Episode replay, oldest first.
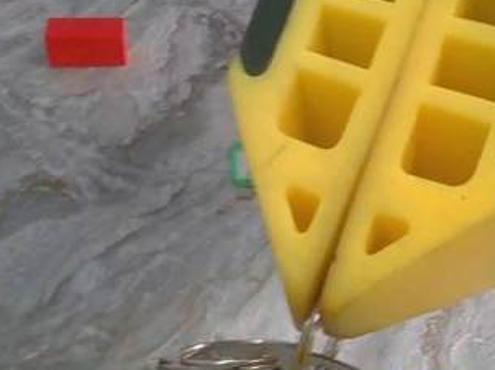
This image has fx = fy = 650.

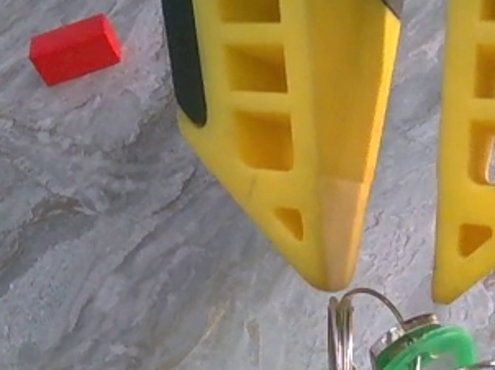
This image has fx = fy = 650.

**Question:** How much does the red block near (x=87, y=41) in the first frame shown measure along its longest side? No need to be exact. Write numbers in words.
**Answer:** Sixty-one millimetres

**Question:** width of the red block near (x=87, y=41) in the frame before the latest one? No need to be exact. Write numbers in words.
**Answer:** Thirty-nine millimetres

